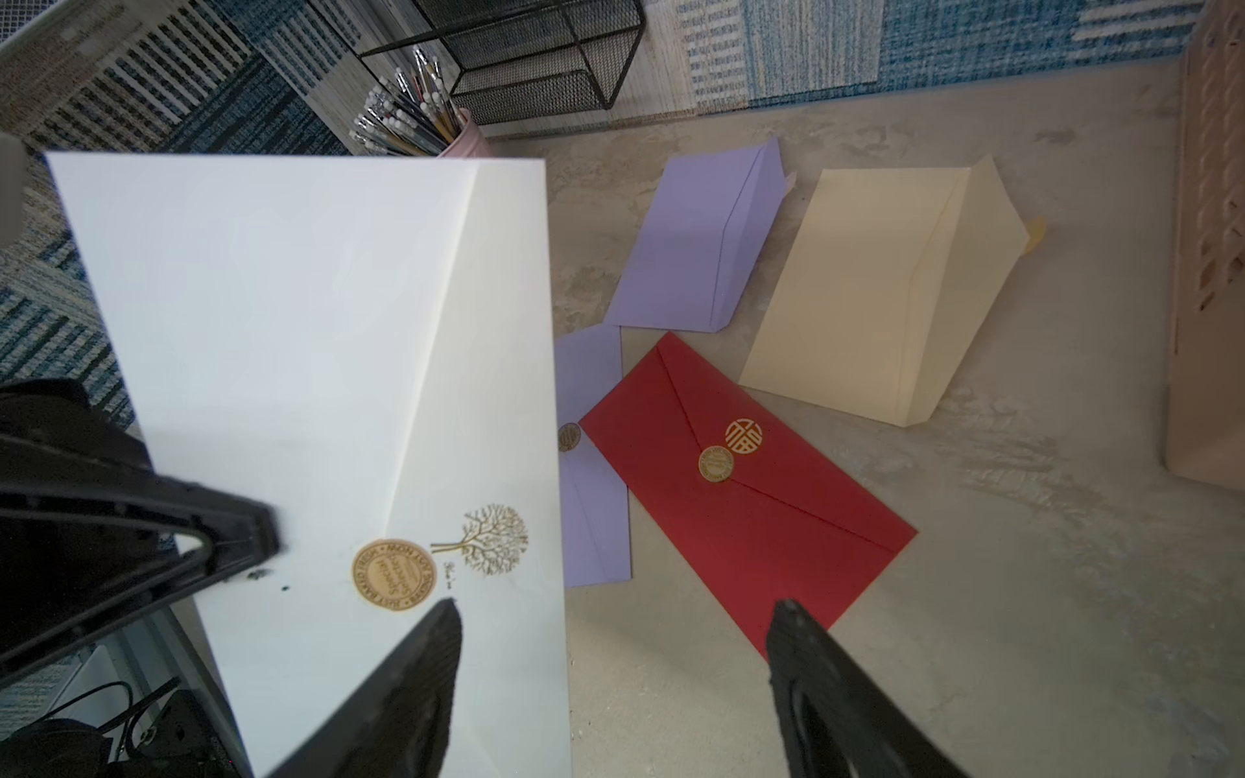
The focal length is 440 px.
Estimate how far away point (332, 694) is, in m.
0.157
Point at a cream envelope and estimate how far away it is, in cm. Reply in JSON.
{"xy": [910, 241], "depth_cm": 34.2}
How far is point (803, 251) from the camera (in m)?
0.375
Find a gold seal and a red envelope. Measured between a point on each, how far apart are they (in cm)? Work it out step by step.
Gold seal: pixel (395, 571), depth ≈ 14.7 cm
Red envelope: pixel (780, 533), depth ≈ 27.9 cm
Difference across the image ≈ 18.2 cm
Depth difference = 27.9 - 14.7 = 13.2 cm
Total distance = √(difference across the image² + depth difference²) = √(18.2² + 13.2²) = 22.5 cm
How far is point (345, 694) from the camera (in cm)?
15.7
